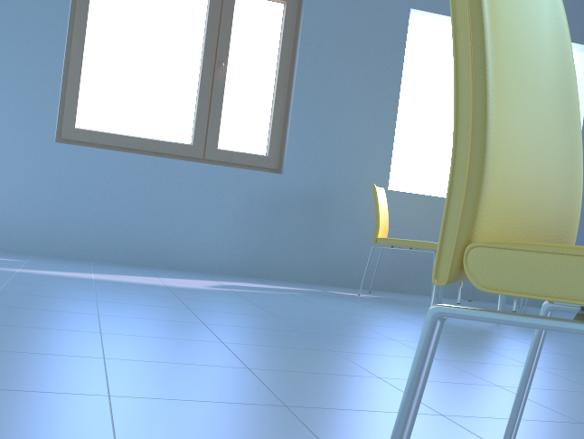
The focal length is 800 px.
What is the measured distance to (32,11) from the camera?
500 cm

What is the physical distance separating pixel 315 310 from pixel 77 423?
2428 millimetres

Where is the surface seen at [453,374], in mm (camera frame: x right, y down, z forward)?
(467, 448, 2296)

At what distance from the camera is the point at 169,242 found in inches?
206

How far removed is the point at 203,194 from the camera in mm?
5275

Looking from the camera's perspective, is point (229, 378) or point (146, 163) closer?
point (229, 378)

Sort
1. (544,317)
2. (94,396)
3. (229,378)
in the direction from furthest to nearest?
(229,378) > (94,396) > (544,317)

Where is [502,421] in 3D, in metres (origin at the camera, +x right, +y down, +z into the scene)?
(0.46, 0.44, 1.72)

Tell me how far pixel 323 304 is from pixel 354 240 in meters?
1.57

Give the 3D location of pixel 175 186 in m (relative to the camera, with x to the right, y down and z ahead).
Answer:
(-0.75, -0.21, 5.23)

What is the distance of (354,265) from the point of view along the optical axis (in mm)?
5544

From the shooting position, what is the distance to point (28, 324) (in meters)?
2.29

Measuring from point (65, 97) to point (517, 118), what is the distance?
15.4 ft

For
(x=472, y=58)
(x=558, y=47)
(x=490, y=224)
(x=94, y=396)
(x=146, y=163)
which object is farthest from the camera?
(x=146, y=163)

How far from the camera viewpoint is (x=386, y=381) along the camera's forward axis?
2.05m

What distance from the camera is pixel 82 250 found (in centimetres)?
509

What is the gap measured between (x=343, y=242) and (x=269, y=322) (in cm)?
256

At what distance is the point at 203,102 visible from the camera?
532 centimetres

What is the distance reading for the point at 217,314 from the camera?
3.07 m

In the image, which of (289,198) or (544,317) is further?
(289,198)

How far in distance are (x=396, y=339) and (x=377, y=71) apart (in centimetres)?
301

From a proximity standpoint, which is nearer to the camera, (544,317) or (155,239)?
(544,317)

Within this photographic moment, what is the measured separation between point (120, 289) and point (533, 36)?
9.72 feet
